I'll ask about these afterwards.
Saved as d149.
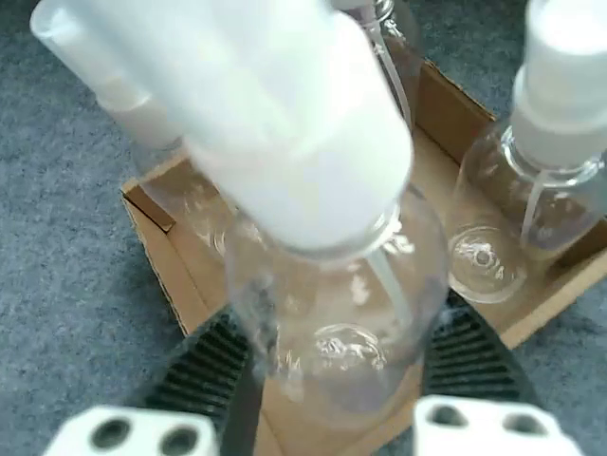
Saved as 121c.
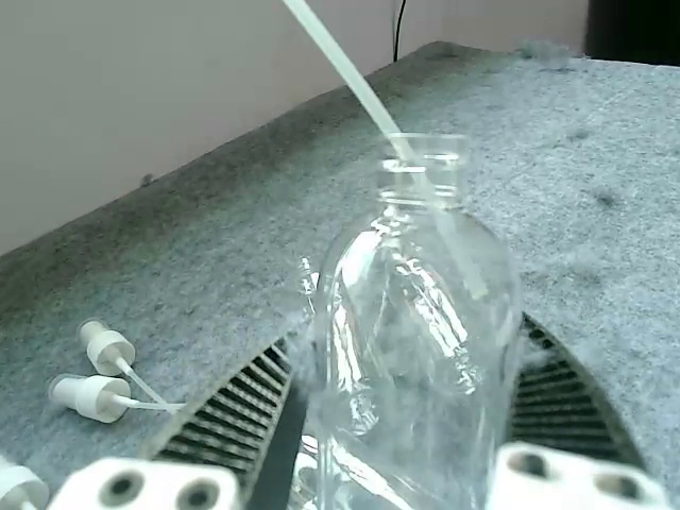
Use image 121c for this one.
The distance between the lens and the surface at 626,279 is 28.5 cm.
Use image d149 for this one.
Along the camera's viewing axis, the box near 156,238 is 21.8 cm out.
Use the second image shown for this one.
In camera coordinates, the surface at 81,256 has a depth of 39.6 cm.
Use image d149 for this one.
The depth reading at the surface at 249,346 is 10.5 cm.
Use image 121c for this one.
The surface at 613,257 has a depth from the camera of 30.1 cm.
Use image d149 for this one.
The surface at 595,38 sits 7.6 cm from the camera.
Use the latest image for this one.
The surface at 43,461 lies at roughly 24.6 cm from the camera.
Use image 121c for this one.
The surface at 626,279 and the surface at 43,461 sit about 33.7 cm from each other.
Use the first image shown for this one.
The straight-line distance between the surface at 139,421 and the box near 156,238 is 15.4 cm.
